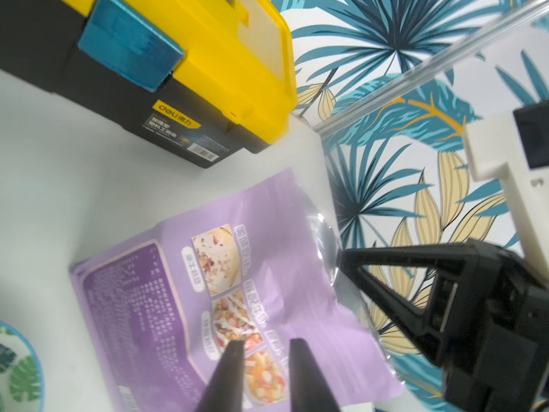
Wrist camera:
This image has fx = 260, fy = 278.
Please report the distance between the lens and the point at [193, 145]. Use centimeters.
About 34.6 centimeters
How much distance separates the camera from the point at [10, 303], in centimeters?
About 20.4 centimeters
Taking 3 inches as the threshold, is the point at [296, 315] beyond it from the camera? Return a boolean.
True
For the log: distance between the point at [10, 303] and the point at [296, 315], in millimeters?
About 233 millimeters
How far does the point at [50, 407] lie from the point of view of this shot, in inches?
About 8.1 inches
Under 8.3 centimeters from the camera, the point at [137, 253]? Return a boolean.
False
